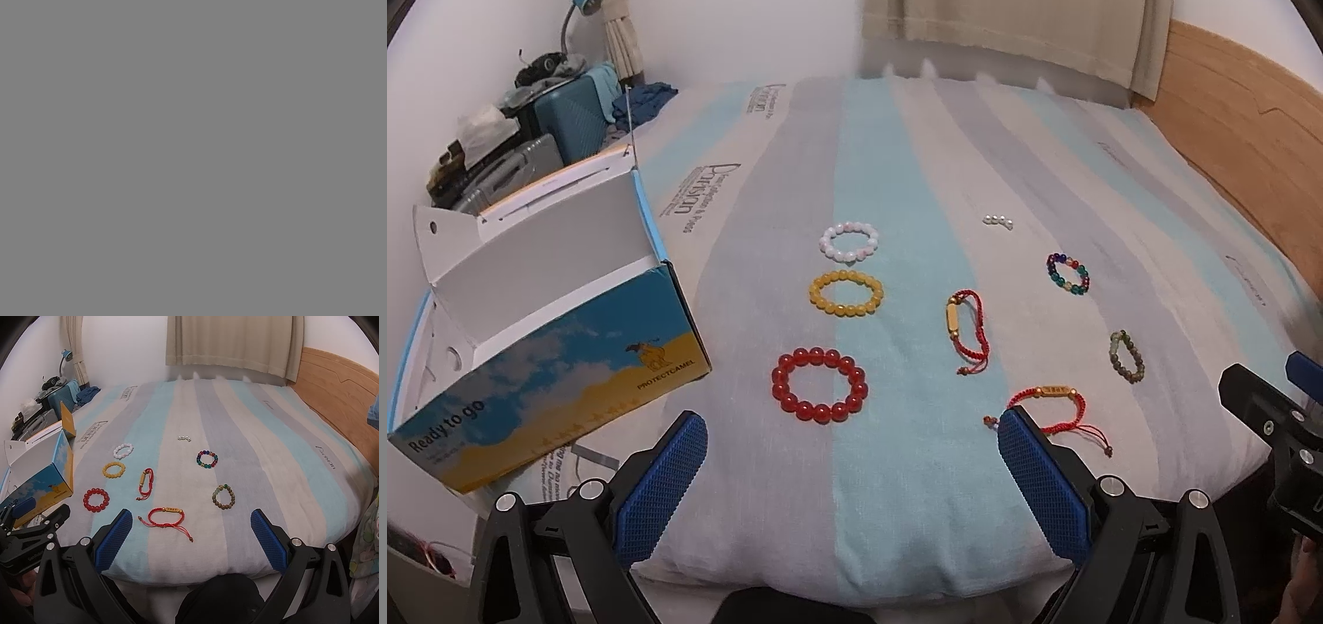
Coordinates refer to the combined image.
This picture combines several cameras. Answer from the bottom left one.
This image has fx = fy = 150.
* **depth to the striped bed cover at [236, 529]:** 267 millimetres
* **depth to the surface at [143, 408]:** 718 millimetres
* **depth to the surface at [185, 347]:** 827 millimetres
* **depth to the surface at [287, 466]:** 394 millimetres
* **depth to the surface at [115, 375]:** 1004 millimetres
